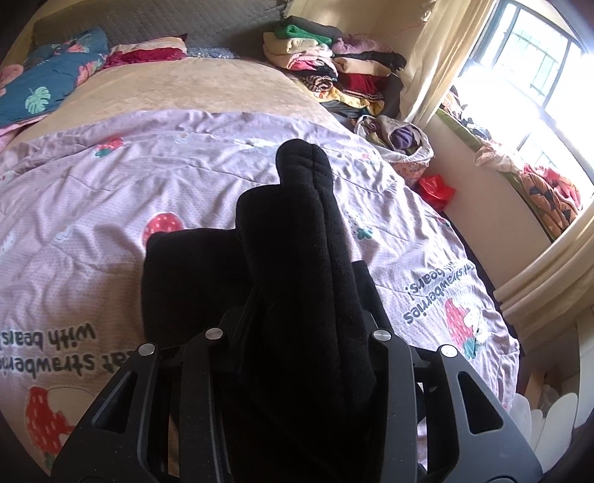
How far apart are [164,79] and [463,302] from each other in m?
1.08

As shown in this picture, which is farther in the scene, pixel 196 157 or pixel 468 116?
pixel 468 116

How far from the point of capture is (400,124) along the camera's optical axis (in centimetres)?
122.7

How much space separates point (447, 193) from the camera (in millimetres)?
1231

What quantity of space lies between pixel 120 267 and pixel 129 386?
7.31 inches

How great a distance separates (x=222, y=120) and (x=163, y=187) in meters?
0.22

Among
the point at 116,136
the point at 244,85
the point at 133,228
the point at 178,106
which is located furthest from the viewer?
the point at 244,85

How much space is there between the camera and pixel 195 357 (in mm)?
62

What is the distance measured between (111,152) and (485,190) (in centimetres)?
167.9

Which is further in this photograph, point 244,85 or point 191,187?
point 244,85

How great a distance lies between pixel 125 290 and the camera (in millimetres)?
170

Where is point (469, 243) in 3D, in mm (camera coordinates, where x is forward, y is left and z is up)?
(1199, -1139, -38)

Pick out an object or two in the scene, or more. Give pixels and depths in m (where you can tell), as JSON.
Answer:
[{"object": "doubled sock", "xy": [297, 223]}, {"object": "blue floral quilt", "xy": [48, 86]}, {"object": "pink strawberry-print cover", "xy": [148, 178], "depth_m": 0.265}, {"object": "red bag", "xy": [436, 190], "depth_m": 1.245}]

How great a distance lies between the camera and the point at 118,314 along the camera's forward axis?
0.15 metres

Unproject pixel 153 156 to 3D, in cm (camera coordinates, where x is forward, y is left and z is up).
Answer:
(29.6, 22.8, 12.8)

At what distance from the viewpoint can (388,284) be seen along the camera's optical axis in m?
0.28

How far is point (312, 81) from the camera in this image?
109.0cm

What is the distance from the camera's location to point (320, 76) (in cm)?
109.6
